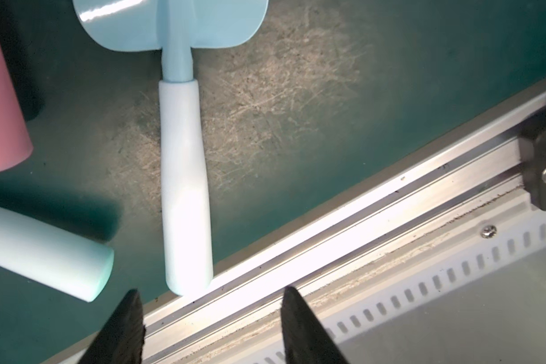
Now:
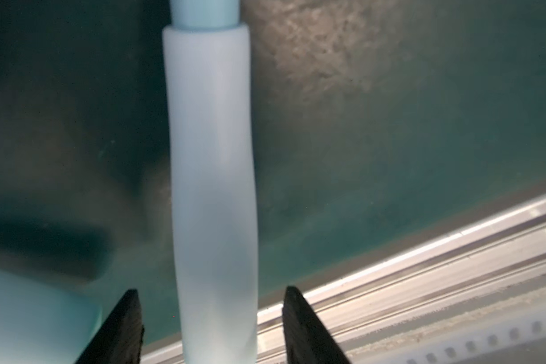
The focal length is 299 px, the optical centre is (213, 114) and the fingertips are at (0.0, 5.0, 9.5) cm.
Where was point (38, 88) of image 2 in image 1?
[91, 111]
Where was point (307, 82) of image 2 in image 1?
[232, 108]
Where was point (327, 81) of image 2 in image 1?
[242, 107]
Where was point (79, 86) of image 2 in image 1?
[112, 110]
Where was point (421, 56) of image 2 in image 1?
[289, 95]
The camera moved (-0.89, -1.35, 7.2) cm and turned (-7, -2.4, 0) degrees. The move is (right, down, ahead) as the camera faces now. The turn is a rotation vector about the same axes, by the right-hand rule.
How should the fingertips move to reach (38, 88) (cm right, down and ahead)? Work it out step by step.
In image 1: (91, 111)
Lens distortion: small
Corrected for the turn = (91, 111) rotated by (7, 2.4, 0) degrees = (104, 75)
Shift in x = 104 - 38 = 66 px
Pixels from centre = 104 - 213 = -109 px
Depth = (focal length × move right - pixels from centre × move ahead) / shift = (299 × (-0.89) - (-109) × 7.2) / 66 = (-266.11 - (-784.8)) / 66 = 518.69 / 66 = 7.9 cm
Right of the camera = (x - centre x) × depth / focal length = (38 - 213) × 7.9 / 299 = -4.6 cm
Down from the camera = (y - centre y) × depth / focal length = (88 - 114) × 7.9 / 299 = -0.7 cm
From the fingertips = (right, down, depth) - fingertips = (-4.6, -0.7, 7.9) - (0.0, 5.0, 9.5) = (-4.6, -5.7, -1.6) cm
Between the fingers? no
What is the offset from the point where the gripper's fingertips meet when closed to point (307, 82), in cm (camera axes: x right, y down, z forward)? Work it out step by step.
In image 1: (232, 108)
Lens distortion: small
Corrected for the turn = (232, 108) rotated by (7, 2.4, 0) degrees = (245, 71)
Shift in x = 245 - 307 = -62 px
Pixels from centre = 245 - 213 = 32 px
Depth = (focal length × move right - pixels from centre × move ahead) / shift = (299 × (-0.89) - 32 × 7.2) / (-62) = (-266.11 - 230.4) / (-62) = -496.51 / (-62) = 8.0 cm
Right of the camera = (x - centre x) × depth / focal length = (307 - 213) × 8.0 / 299 = 2.5 cm
Down from the camera = (y - centre y) × depth / focal length = (82 - 114) × 8.0 / 299 = -0.9 cm
From the fingertips = (right, down, depth) - fingertips = (2.5, -0.9, 8.0) - (0.0, 5.0, 9.5) = (2.5, -5.9, -1.5) cm
Between the fingers? no
